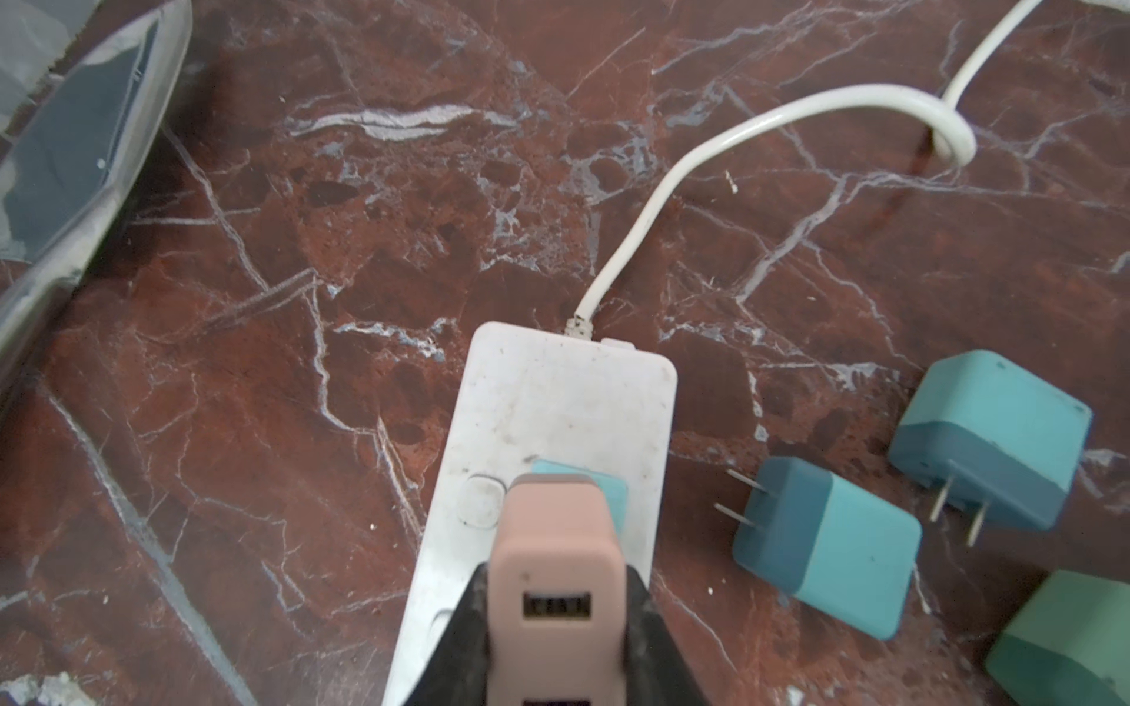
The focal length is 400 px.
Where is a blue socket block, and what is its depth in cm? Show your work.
Pixel: (830, 542)
Opposite edges: (802, 601), (859, 488)
Size in pixels = √((859 - 802)² + (601 - 488)²) = 127 px
Real size ≈ 4.1 cm
Distance from the camera = focal length × real size / size in pixels = 400 × 4.1 / 127 = 12.9 cm
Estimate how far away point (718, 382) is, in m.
0.173
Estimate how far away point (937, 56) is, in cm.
20.2
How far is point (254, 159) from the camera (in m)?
0.215
